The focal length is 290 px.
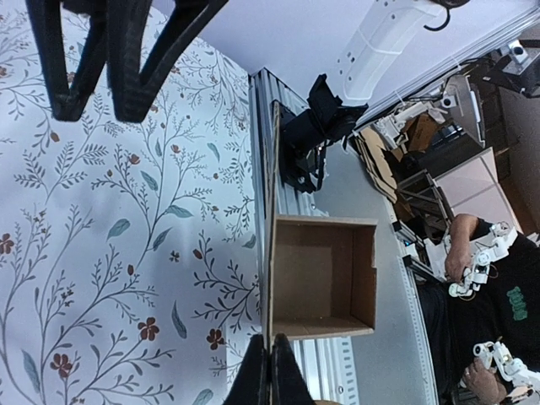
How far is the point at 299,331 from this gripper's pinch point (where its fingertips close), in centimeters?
15.8

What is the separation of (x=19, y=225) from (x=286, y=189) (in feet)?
1.133

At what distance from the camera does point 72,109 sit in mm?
107

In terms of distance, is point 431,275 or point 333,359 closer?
point 333,359

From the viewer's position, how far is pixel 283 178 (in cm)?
43.0

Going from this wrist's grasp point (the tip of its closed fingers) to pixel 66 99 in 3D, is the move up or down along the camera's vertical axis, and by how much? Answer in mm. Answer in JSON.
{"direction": "up", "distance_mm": 96}

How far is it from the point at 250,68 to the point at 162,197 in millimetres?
450

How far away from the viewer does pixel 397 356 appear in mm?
458

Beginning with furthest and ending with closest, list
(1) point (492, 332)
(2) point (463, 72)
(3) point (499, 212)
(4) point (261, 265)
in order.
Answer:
(3) point (499, 212)
(1) point (492, 332)
(2) point (463, 72)
(4) point (261, 265)

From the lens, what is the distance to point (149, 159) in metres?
0.267

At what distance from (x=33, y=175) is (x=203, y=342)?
194 millimetres

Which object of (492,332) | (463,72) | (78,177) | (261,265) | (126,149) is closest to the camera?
(78,177)

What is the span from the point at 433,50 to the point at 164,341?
2.461ft

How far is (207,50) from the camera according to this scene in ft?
1.487

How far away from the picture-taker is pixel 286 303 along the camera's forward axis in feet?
0.893

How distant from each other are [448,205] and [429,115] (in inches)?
62.13

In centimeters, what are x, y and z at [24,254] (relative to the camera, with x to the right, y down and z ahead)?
(-16.5, 3.8, 14.4)

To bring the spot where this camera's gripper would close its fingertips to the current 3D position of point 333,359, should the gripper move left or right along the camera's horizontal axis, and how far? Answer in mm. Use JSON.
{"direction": "right", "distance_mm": 84}

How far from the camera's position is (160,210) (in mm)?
251

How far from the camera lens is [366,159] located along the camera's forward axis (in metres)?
0.810

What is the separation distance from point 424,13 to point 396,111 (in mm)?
1093

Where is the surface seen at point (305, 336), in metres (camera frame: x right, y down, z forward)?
(0.031, 0.117, 0.222)

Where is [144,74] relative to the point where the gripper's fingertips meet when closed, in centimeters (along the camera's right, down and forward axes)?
(-4.8, -10.1, 0.5)

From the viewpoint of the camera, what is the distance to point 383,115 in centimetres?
68.6

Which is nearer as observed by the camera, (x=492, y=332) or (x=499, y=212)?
(x=492, y=332)

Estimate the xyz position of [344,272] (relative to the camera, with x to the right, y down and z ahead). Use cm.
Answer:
(8.0, 7.8, 28.7)

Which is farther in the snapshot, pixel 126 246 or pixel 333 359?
pixel 333 359
